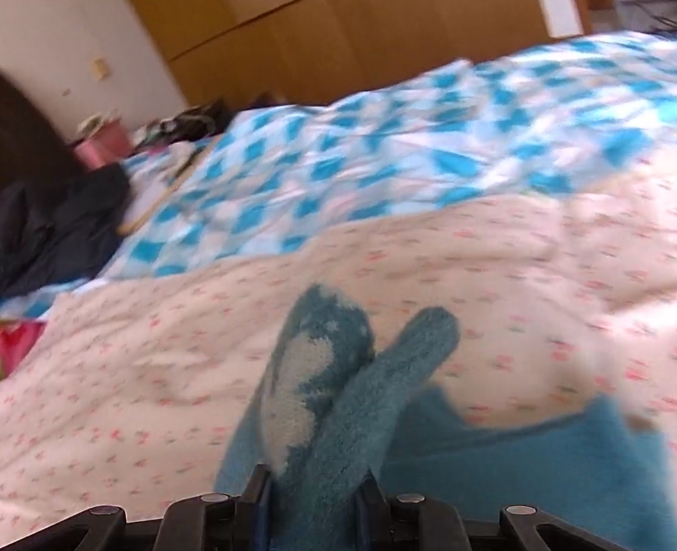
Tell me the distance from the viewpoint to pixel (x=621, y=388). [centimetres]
28.3 cm
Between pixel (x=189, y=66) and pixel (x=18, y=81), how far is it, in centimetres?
94.2 cm
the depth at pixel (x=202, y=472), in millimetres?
385 mm
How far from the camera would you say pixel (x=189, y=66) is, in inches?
85.9 in
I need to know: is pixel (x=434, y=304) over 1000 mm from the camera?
no
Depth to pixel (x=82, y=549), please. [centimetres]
6.3 cm
